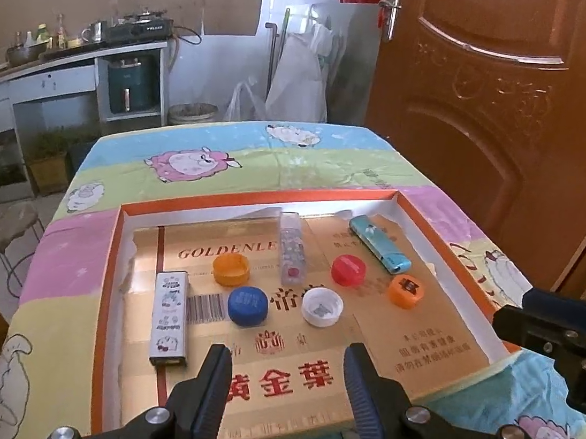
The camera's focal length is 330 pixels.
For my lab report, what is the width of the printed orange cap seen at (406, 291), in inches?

1.2 inches

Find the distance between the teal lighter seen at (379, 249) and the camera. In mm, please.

303 millimetres

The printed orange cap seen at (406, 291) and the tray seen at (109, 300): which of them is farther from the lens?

the printed orange cap

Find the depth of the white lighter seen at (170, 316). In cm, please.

21.7 centimetres

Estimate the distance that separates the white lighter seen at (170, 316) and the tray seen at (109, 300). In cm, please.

4.9 centimetres

